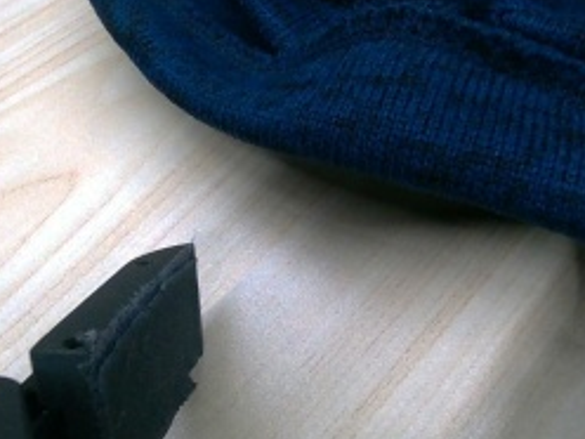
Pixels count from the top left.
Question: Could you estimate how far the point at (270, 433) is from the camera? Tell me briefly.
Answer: 10.2 centimetres from the camera.

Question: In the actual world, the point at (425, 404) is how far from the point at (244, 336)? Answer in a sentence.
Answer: I'd say 4.1 centimetres.

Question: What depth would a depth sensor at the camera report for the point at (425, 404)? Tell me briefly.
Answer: Depth: 10.1 centimetres.

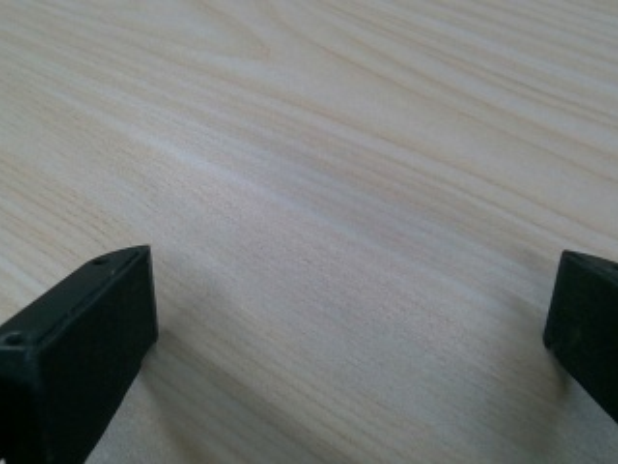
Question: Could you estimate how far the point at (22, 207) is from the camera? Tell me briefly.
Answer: 11.8 centimetres from the camera.

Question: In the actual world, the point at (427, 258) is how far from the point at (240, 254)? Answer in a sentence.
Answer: I'd say 4.9 centimetres.

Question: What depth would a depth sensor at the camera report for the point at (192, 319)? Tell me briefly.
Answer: Depth: 10.3 centimetres.

